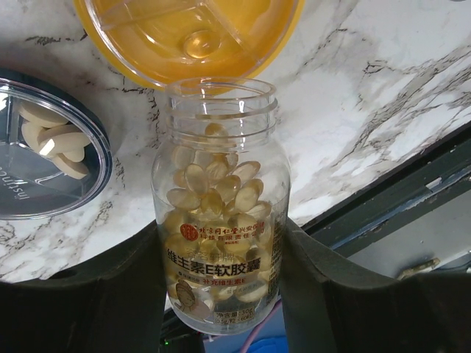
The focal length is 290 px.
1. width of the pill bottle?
4.8 cm
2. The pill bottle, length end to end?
9.9 cm
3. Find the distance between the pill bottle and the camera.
8.8 cm
